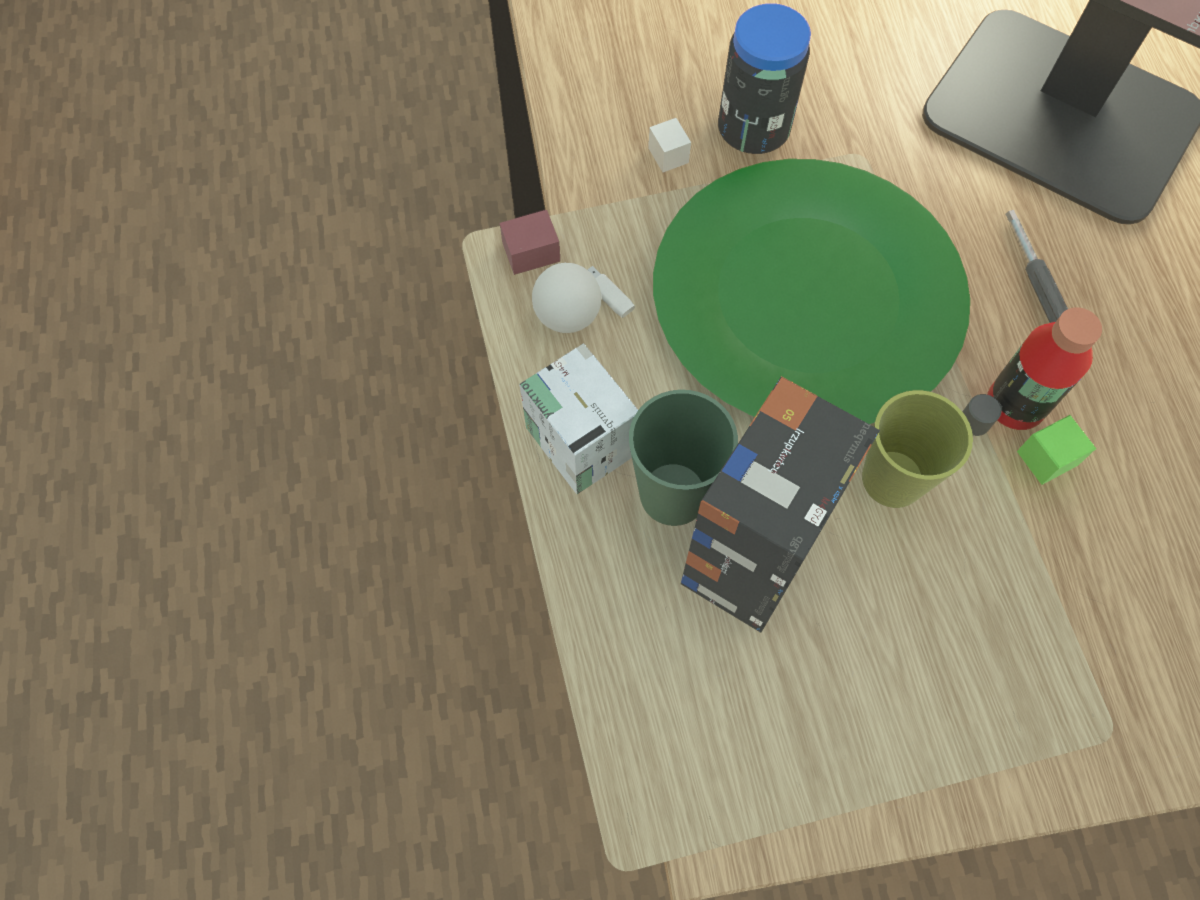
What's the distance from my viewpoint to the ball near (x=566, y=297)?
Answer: about 83.5 cm
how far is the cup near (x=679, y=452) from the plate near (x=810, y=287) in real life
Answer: about 20.0 cm
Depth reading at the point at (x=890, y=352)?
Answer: about 86.8 cm
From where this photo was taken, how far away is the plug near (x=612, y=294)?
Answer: about 88.9 cm
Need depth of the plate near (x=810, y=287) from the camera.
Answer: about 89.6 cm
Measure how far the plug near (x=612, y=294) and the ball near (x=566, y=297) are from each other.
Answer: about 6.6 cm
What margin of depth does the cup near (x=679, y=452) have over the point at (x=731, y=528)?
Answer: about 17.2 cm
